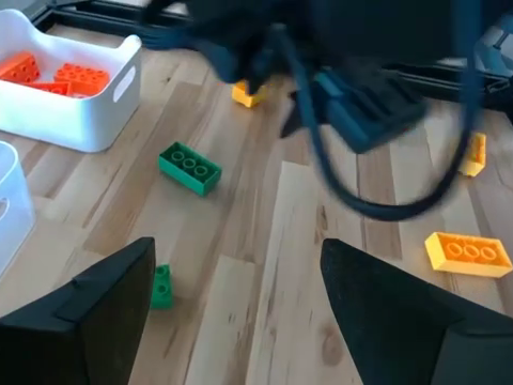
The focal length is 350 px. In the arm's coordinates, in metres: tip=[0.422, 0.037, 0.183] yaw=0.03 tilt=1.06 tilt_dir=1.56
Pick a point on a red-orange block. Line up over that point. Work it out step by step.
Red-orange block: at (16, 70)
Where the gripper would land: below the image
Gap right in the image ≈ -0.250 m
Gap up in the image ≈ 0.346 m
Image right, in the arm's axes = (cos(yaw), sin(yaw)) = (cos(0.03), sin(0.03)) = (1.000, 0.030)
Image up, in the arm's axes = (-sin(yaw), cos(yaw)) = (-0.030, 1.000)
Move = gap right × image right + gap up × image up = -0.250 × (1.000, 0.030) + 0.346 × (-0.030, 1.000) = (-0.260, 0.338) m
Target = tip + move = (0.422, 0.037) + (-0.260, 0.338) = (0.162, 0.375) m
Length of the move = √((-0.260)² + 0.338²) = 0.426 m
Lined up before moving (within 0.02 m)? 0.426 ≥ 0.02, so no
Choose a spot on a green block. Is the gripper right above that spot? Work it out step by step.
Green block: at (187, 167)
Where the gripper would land: below the image
Gap right in the image ≈ -0.028 m
Gap up in the image ≈ 0.204 m
Image right, in the arm's axes = (cos(yaw), sin(yaw)) = (cos(0.03), sin(0.03)) = (1.000, 0.030)
Image up, in the arm's axes = (-sin(yaw), cos(yaw)) = (-0.030, 1.000)
Move = gap right × image right + gap up × image up = -0.028 × (1.000, 0.030) + 0.204 × (-0.030, 1.000) = (-0.034, 0.203) m
Target = tip + move = (0.422, 0.037) + (-0.034, 0.203) = (0.388, 0.240) m
Length of the move = √((-0.034)² + 0.203²) = 0.206 m
Lined up (within 0.02 m)? 0.206 ≥ 0.02, so no
